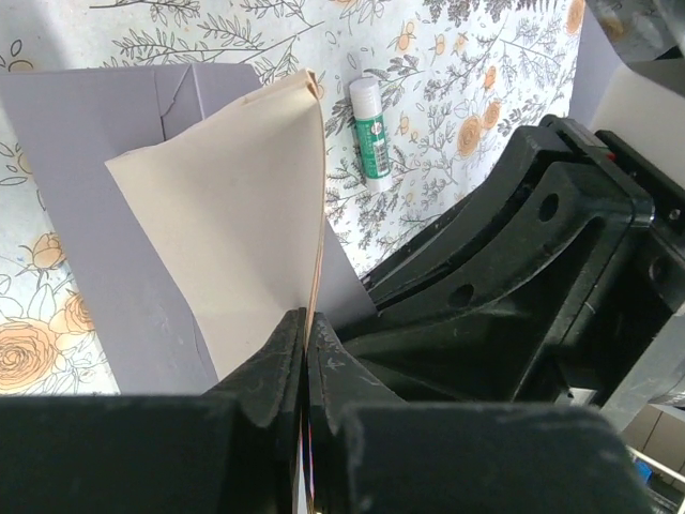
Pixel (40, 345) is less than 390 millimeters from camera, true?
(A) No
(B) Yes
B
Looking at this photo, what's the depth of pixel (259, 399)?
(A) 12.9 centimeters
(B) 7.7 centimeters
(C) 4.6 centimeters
B
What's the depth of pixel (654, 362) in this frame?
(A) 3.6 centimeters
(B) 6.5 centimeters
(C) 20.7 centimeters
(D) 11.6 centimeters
D
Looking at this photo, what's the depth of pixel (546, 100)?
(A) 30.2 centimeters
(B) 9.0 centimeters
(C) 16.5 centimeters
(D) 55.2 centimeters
D
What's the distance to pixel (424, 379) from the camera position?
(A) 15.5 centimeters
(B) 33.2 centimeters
A
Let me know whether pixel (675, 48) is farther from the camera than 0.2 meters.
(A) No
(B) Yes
A
